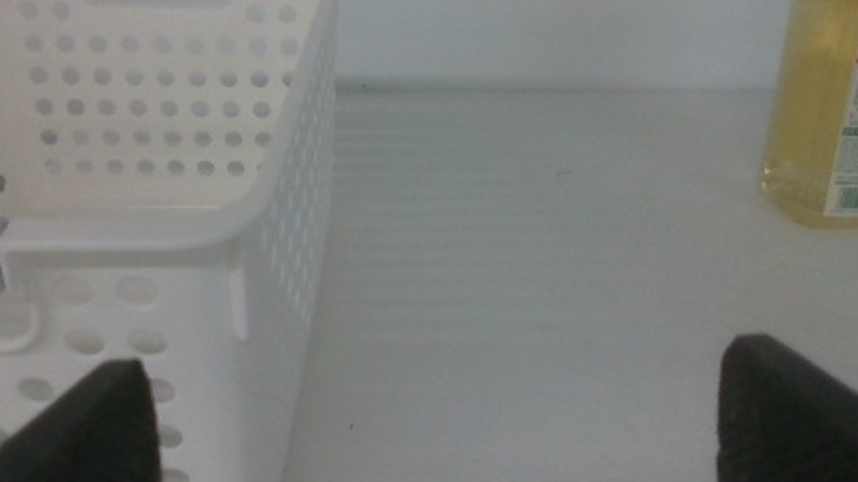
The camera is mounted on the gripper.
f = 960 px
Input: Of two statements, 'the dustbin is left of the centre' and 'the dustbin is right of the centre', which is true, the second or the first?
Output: the first
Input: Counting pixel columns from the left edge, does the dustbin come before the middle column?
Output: yes
